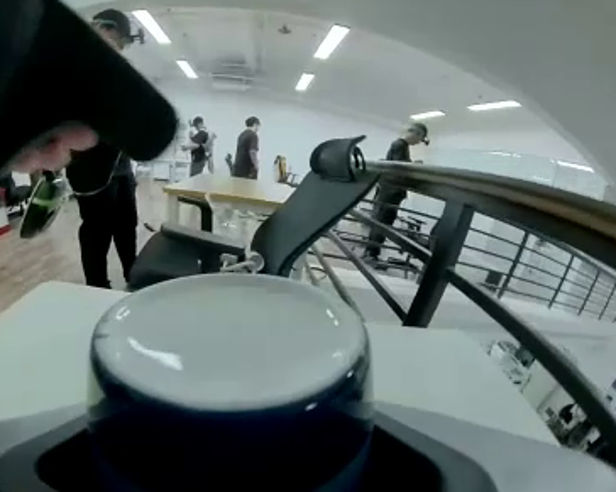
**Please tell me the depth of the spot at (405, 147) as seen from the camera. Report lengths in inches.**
108

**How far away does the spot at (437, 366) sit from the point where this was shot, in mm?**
272

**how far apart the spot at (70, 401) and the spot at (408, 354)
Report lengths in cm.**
33

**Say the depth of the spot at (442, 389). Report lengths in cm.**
24

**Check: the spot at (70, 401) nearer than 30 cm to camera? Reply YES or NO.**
YES

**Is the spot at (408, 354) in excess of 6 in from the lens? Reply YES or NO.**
YES

